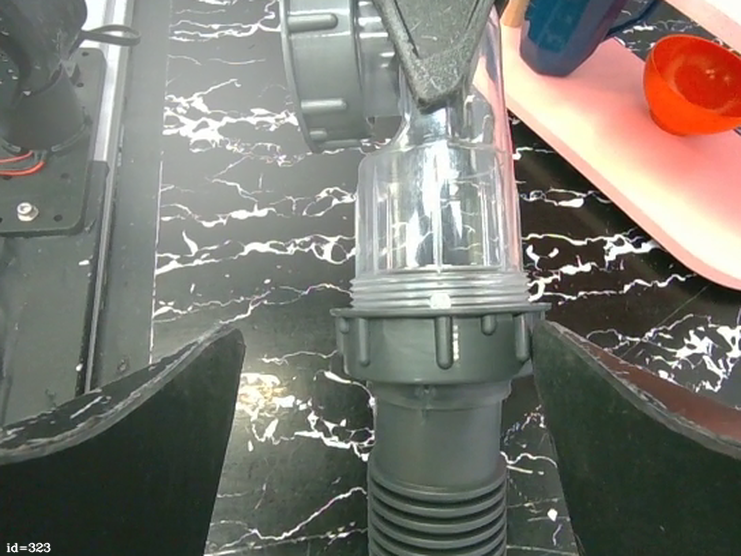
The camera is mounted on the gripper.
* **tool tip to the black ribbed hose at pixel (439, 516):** 5.6 cm
